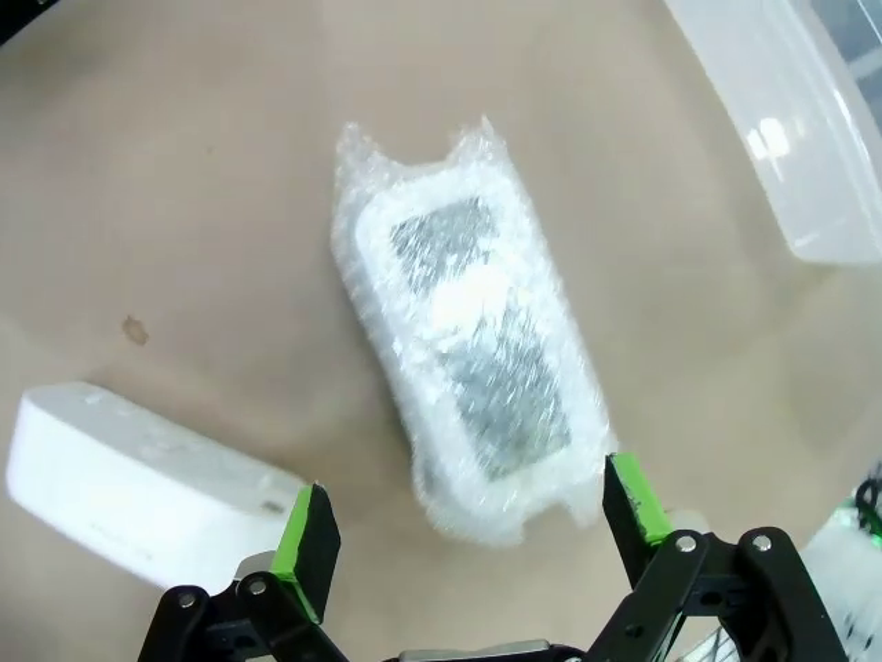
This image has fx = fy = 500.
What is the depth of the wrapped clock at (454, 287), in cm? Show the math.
True span ≈ 15.5 cm
Edges: (412, 164), (534, 515)
Apparent span = √((534 - 412)² + (515 - 164)²) = 372 px
Depth = focal length × true span / apparent span = 500 × 15.5 / 372 = 20.8 cm
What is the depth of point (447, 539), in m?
0.244
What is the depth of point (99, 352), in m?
0.215
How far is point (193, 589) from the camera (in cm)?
8.8
